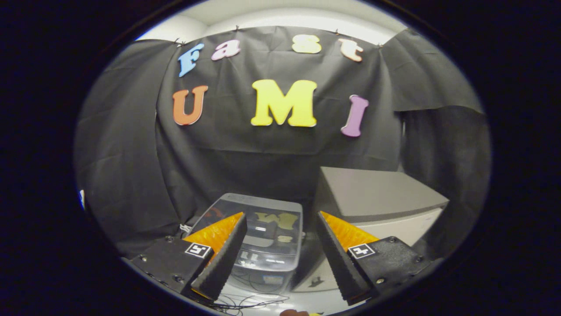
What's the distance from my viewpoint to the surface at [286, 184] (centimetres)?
87.9
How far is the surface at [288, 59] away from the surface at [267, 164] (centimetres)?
77.4
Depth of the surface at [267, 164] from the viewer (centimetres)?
84.3
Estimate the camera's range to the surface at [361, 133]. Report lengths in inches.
29.9
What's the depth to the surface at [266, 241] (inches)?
15.3
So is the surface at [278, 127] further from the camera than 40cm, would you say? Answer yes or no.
yes
